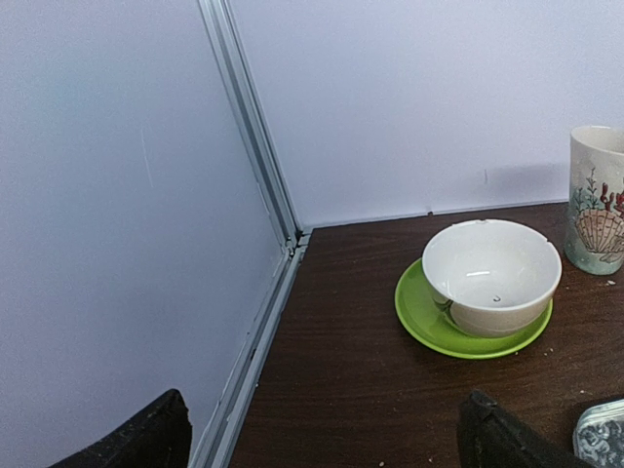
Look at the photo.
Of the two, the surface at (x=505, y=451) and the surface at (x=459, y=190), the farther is the surface at (x=459, y=190).
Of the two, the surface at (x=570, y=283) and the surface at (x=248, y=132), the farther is the surface at (x=248, y=132).
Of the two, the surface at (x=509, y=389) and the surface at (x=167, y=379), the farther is the surface at (x=167, y=379).
